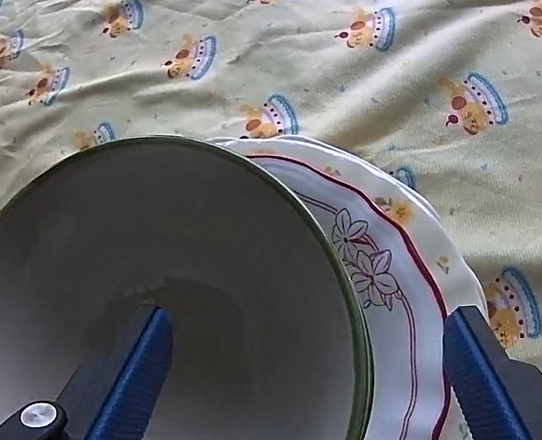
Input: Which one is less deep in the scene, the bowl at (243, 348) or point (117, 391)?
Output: point (117, 391)
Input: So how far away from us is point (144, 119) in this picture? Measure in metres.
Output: ~0.307 m
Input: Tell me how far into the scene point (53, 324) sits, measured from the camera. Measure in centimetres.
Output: ~15.0 cm
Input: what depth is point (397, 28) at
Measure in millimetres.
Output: ~281 mm
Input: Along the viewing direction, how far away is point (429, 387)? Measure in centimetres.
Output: ~16.9 cm
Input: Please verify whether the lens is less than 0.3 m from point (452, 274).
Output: yes
